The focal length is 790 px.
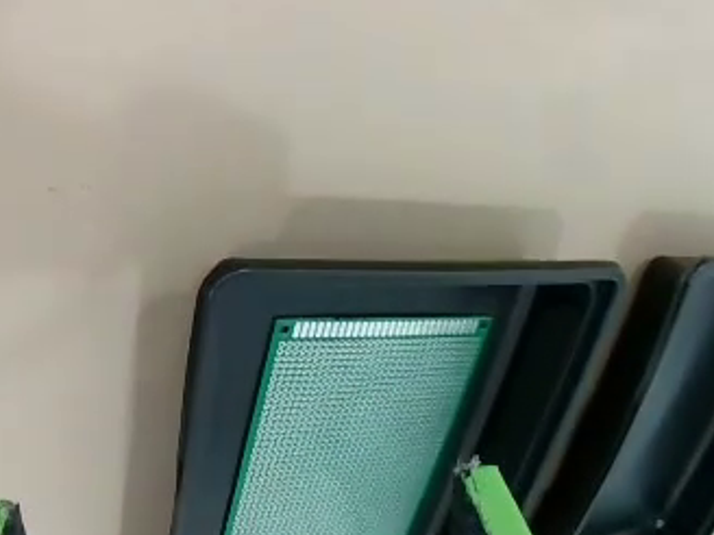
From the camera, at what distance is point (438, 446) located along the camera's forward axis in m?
0.280

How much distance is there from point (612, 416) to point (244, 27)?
0.668 ft

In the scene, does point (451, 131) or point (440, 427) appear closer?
point (451, 131)

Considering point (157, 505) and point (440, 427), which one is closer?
point (157, 505)

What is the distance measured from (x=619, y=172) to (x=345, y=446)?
0.434 feet

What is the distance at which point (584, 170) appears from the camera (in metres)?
0.253

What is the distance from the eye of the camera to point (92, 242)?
0.187 metres

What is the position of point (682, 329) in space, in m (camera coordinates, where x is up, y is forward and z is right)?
(-0.026, 0.321, 0.142)

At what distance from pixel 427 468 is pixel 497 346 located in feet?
0.179

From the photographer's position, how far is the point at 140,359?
20.9 centimetres

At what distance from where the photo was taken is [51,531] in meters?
0.223

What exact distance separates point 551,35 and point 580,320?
89 mm

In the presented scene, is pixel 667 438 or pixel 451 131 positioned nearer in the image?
pixel 451 131

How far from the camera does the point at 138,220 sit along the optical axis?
190 millimetres

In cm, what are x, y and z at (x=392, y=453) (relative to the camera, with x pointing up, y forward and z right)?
(-6.5, 27.2, 1.3)

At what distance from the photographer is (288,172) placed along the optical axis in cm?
20.3

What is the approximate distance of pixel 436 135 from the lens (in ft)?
0.720

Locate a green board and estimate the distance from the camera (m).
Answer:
(345, 453), 0.260 m
